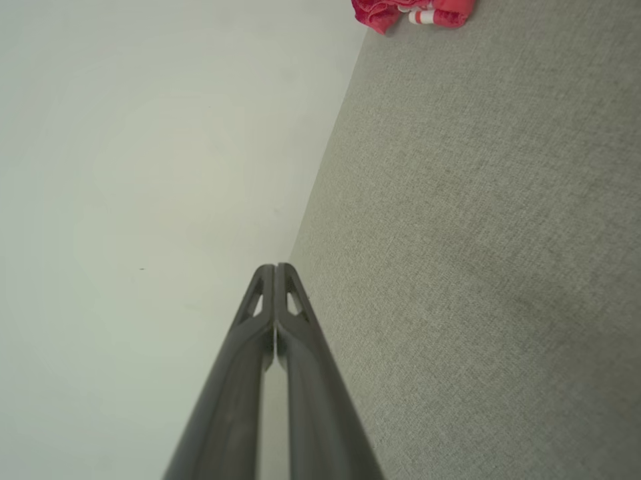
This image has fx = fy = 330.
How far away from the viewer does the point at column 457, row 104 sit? Somewhere near 22.1 cm.
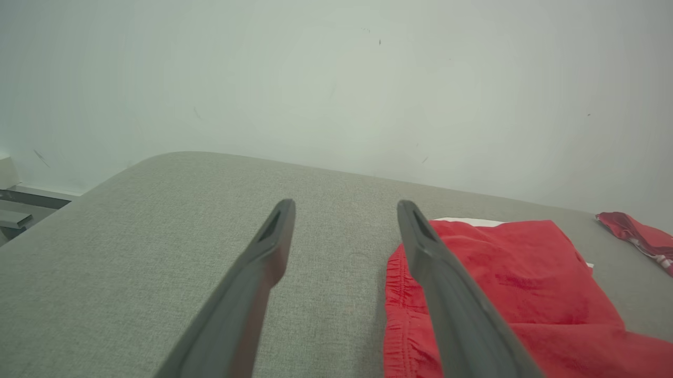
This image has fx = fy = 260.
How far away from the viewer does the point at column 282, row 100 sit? Somewhere near 59.5 cm.
